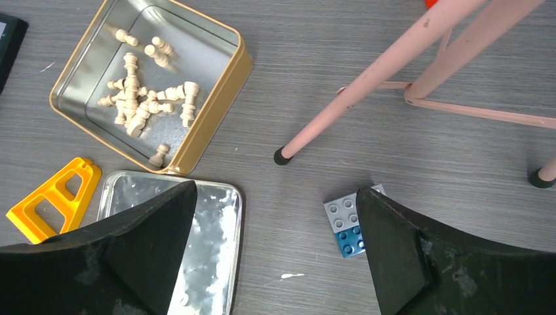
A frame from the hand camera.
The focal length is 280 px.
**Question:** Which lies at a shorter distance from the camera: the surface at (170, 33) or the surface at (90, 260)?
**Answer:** surface at (90, 260)

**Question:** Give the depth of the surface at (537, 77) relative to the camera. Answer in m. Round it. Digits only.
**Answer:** 0.32

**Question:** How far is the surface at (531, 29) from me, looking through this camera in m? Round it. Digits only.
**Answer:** 0.32

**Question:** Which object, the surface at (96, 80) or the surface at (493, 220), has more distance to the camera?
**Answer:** surface at (96, 80)

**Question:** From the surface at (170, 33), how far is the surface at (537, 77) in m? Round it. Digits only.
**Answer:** 0.45

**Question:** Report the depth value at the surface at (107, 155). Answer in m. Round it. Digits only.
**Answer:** 0.38

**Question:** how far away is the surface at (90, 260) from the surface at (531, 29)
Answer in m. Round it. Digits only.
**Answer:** 0.45

